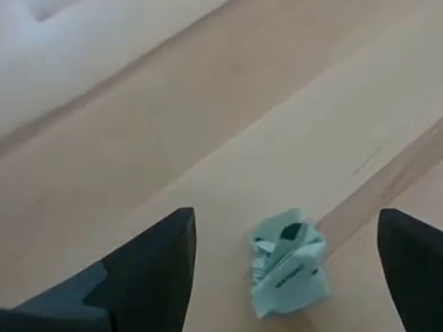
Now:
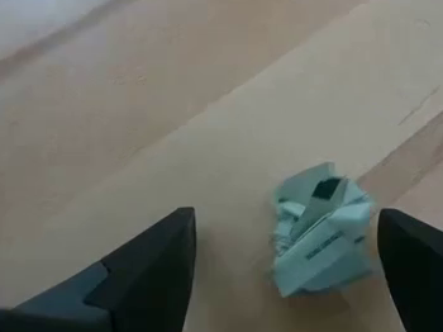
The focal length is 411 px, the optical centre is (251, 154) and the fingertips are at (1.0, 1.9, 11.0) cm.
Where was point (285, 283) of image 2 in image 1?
[260, 306]
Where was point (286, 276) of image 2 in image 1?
[261, 301]
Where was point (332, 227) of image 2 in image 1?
[295, 262]
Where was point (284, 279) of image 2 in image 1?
[259, 303]
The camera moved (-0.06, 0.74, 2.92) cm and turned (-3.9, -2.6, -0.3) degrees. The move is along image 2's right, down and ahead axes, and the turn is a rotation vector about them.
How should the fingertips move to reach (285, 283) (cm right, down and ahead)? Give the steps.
In image 1: (260, 306)
Lens distortion: small
With the camera's turn undone = (260, 306) rotated by (3.9, 2.6, 0.3) degrees = (278, 275)
Parallax in y = 275 − 283 = -8 px, too small to triangulate
Estimated depth ≈ 10.5 cm
Right of the camera = (x − centre x) × depth / focal length = (285 − 251) × 10.5 / 411 = 0.9 cm
Down from the camera = (y − centre y) × depth / focal length = (283 − 154) × 10.5 / 411 = 3.3 cm
From the fingertips = (right, down, depth) − fingertips = (0.9, 3.3, 10.5) − (1.0, 1.9, 11.0) = (-0.1, 1.4, -0.5) cm
Is that point where the fingertips would close? maybe
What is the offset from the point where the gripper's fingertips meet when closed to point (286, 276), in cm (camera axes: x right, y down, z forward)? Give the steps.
In image 1: (261, 301)
Lens distortion: small
With the camera's turn undone = (261, 301) rotated by (3.9, 2.6, 0.3) degrees = (279, 271)
Parallax in x = 279 − 286 = -7 px, too small to triangulate
Estimated depth ≈ 10.5 cm
Right of the camera = (x − centre x) × depth / focal length = (286 − 251) × 10.5 / 411 = 0.9 cm
Down from the camera = (y − centre y) × depth / focal length = (276 − 154) × 10.5 / 411 = 3.1 cm
From the fingertips = (right, down, depth) − fingertips = (0.9, 3.1, 10.5) − (1.0, 1.9, 11.0) = (-0.1, 1.2, -0.5) cm
Is that point where the fingertips would close? yes
